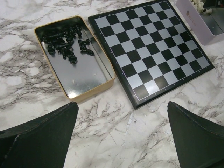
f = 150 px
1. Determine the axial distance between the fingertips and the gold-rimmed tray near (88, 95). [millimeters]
121mm
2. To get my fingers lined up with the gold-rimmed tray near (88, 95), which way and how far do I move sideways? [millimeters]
83mm to the left
